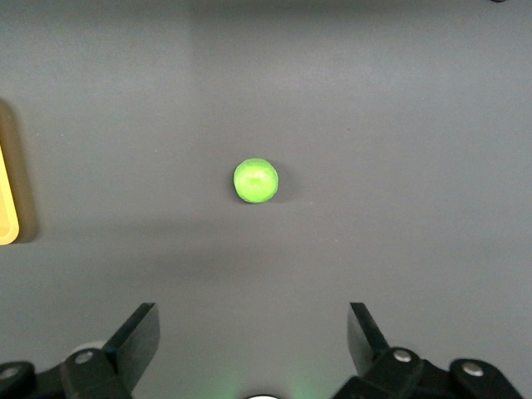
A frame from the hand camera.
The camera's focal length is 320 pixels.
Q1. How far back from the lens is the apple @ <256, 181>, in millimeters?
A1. 516

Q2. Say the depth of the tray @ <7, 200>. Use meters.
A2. 0.57

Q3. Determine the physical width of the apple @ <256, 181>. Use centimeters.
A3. 8

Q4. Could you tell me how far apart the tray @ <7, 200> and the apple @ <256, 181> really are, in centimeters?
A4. 45

